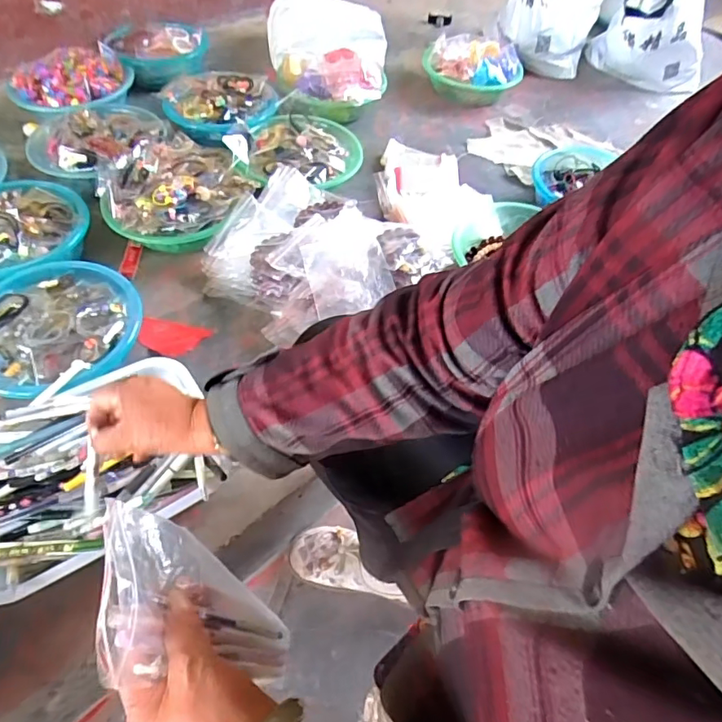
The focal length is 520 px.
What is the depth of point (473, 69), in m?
1.212
